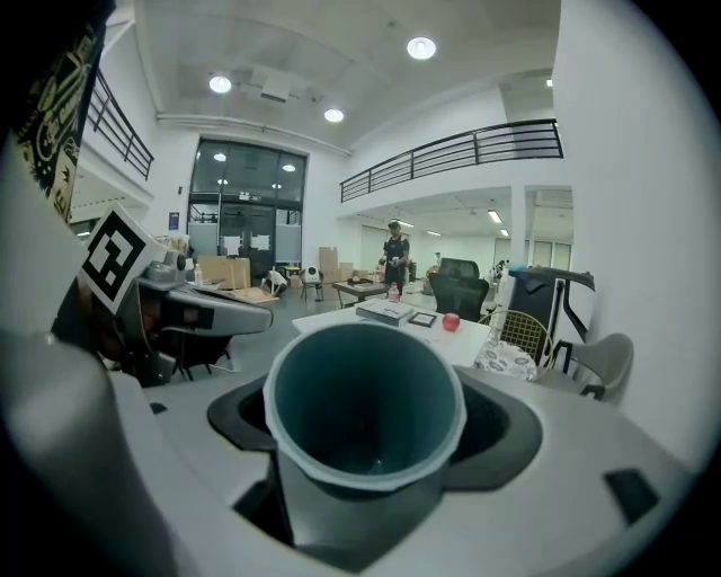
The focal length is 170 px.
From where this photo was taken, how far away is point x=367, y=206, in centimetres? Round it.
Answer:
463
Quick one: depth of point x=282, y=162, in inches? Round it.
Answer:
182
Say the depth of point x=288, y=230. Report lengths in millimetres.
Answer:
5298
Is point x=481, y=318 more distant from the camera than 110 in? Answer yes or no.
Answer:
No
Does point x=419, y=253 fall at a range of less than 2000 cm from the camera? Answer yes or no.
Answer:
Yes
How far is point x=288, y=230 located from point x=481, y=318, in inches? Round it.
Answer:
227
